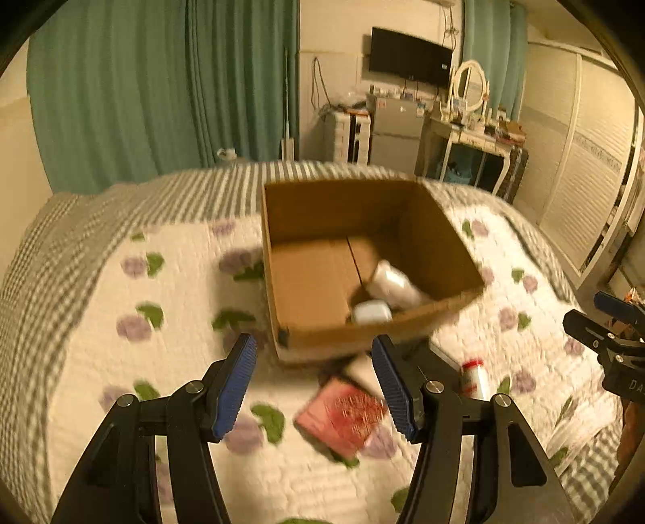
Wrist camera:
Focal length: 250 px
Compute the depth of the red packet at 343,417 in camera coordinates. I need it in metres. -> 0.206
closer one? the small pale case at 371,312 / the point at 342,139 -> small pale case at 371,312
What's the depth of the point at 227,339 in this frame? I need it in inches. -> 10.3
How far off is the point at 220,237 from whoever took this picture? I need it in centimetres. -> 35.9
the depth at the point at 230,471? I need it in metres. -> 0.159
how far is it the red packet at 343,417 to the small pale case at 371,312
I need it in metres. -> 0.123
